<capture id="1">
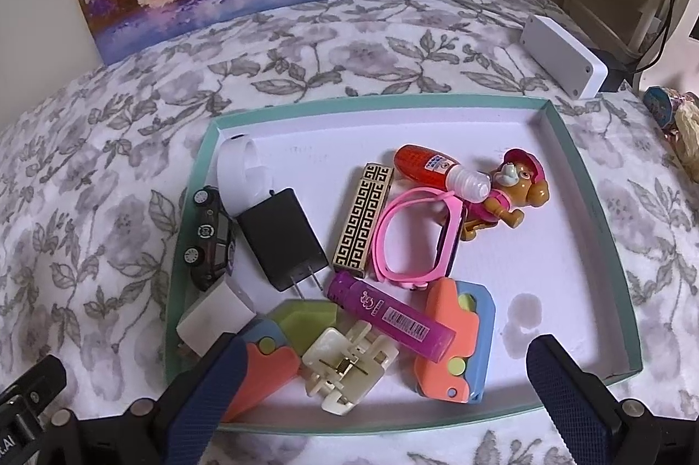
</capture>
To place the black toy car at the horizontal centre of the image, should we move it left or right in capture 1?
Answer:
Right
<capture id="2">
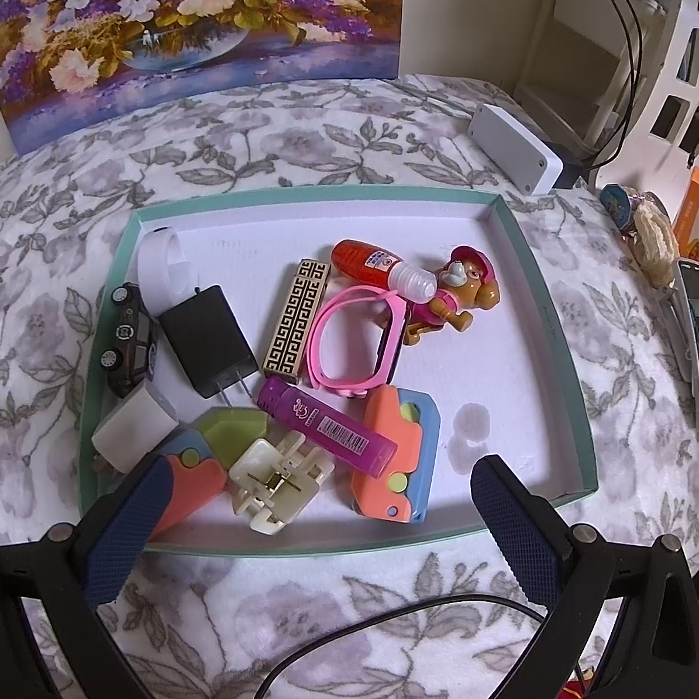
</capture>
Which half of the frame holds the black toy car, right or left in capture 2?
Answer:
Left
